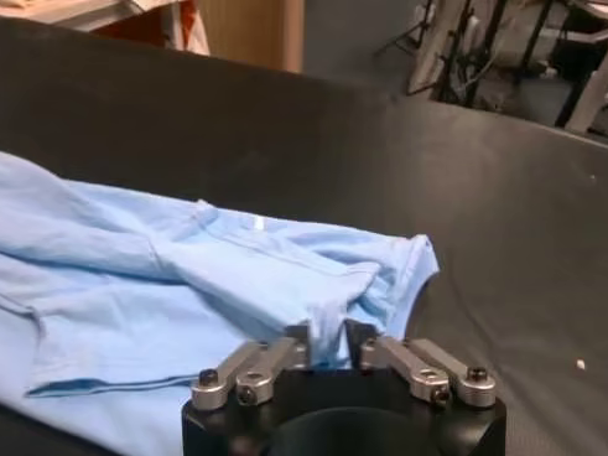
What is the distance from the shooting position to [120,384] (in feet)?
0.803

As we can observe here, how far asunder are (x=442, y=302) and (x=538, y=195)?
0.667ft

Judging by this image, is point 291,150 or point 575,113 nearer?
point 291,150

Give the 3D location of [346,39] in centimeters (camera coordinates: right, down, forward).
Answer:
(35.9, -161.3, 349.0)

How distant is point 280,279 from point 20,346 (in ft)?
0.557

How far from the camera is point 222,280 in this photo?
272 millimetres

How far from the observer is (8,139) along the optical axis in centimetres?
43.1

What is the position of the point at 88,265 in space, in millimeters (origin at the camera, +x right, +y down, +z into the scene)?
(-152, 27, 287)

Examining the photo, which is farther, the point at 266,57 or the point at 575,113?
the point at 266,57

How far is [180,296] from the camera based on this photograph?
27.7 cm

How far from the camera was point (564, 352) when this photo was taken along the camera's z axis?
0.276 metres

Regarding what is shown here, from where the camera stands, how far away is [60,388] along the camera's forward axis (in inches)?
9.60

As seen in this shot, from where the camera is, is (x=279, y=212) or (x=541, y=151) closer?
(x=279, y=212)

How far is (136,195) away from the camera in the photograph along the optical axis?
33.8cm

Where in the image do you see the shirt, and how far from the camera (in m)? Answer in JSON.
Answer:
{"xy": [133, 273], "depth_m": 0.285}

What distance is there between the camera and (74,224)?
12.22 inches

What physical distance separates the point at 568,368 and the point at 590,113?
1551 mm

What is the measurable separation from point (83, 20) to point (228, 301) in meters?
0.866
